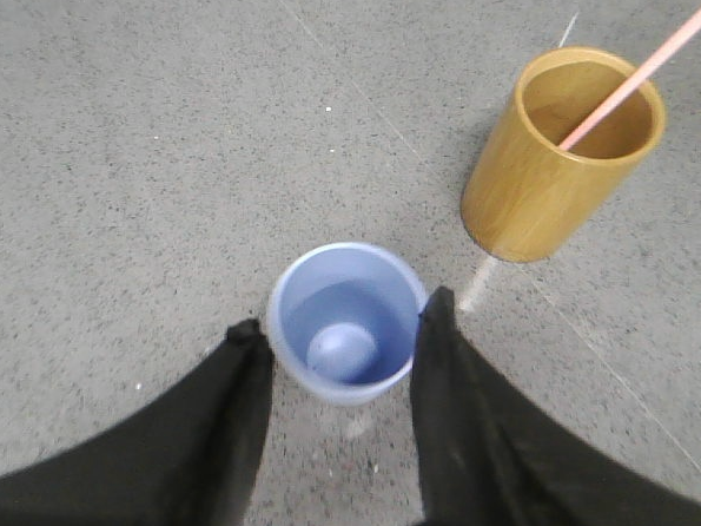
<question>Which is the closer of the two, the spot at pixel x=483, y=414 or the spot at pixel x=245, y=139? Answer in JSON.</question>
<answer>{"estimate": "spot at pixel x=483, y=414"}</answer>
<question>If I drew a straight line from the spot at pixel x=127, y=66 to the spot at pixel x=245, y=139, how long would it be (centimeters)? A rough figure will do. Answer in JSON.</question>
<answer>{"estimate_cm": 12}</answer>
<question>Depth of the spot at pixel x=315, y=181 from the viewer (centimeters)? A rough figure will do. Answer in JSON.</question>
<answer>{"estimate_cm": 44}</answer>
<question>Assess if the spot at pixel x=44, y=412 is at a larger distance from the camera than the spot at pixel x=127, y=66. Answer in JSON.</question>
<answer>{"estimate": false}</answer>
<question>Give me the range from the camera to the spot at pixel x=415, y=26. (in centimeters) A rough figure will do. Answer in JSON.</question>
<answer>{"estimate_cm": 50}</answer>
<question>How much distance separates the camera from the spot at pixel x=365, y=99 (centimeters)? A rough figure will do. Answer in JSON.</question>
<answer>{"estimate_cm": 47}</answer>
